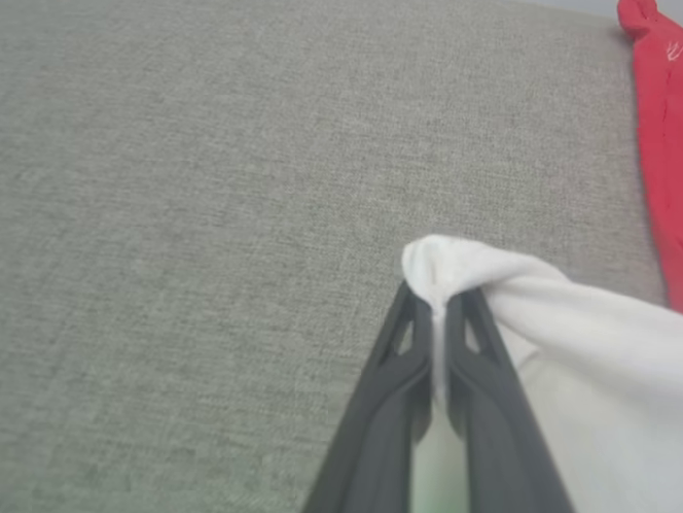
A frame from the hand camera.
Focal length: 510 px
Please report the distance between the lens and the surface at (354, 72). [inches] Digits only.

8.9

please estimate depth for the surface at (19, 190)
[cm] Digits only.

18.1

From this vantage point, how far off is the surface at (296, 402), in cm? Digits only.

12.8

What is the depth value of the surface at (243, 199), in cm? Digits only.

17.3

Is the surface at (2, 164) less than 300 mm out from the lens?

yes

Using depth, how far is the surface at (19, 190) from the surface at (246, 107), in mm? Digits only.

79

